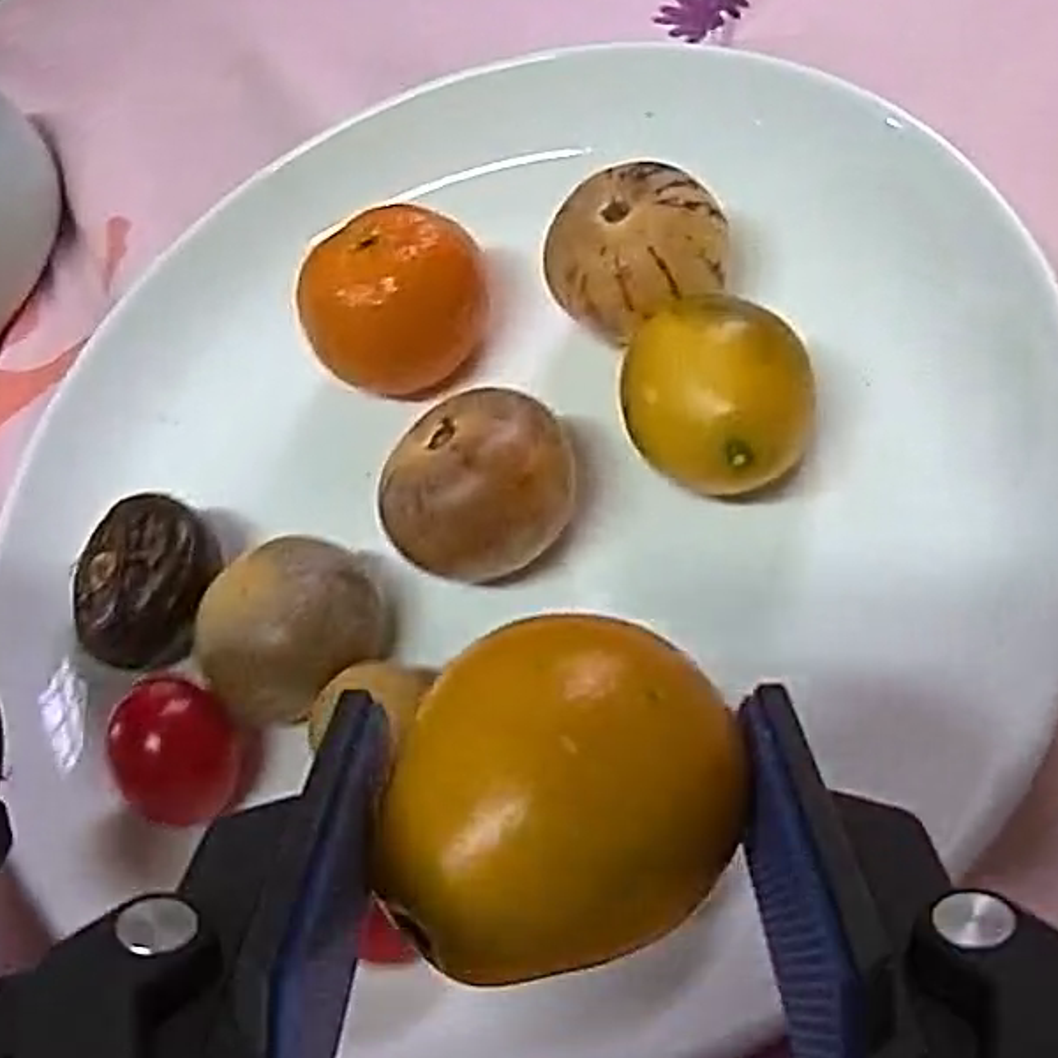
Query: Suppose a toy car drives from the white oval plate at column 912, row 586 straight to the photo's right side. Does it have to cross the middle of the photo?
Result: no
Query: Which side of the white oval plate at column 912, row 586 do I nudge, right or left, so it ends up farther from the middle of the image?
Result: left
